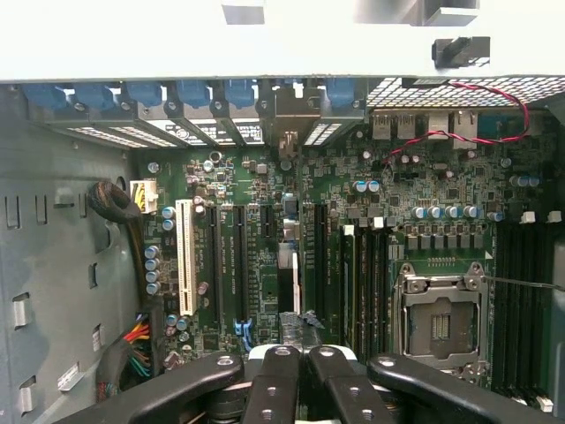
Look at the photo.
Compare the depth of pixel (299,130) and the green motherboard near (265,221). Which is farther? the green motherboard near (265,221)
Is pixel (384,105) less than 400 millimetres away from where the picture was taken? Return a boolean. true
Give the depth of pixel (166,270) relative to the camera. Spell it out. two hundred sixty-seven millimetres
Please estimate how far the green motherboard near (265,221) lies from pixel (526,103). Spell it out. one hundred ninety-three millimetres
